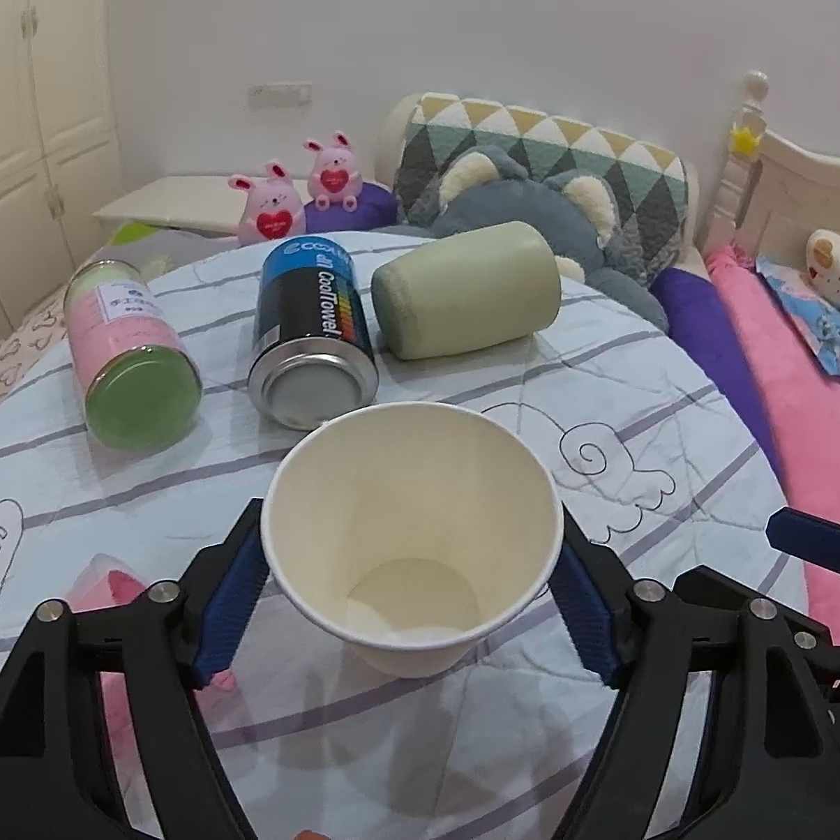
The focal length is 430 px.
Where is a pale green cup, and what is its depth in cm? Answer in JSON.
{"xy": [467, 289], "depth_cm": 23.9}
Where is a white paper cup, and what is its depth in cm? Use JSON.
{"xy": [413, 534], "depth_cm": 15.1}
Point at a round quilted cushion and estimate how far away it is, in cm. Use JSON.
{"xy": [656, 380], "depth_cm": 26.6}
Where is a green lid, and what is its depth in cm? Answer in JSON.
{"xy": [135, 358], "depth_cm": 17.2}
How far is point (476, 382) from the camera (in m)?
0.255
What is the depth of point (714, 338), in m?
0.564
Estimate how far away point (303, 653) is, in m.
0.142
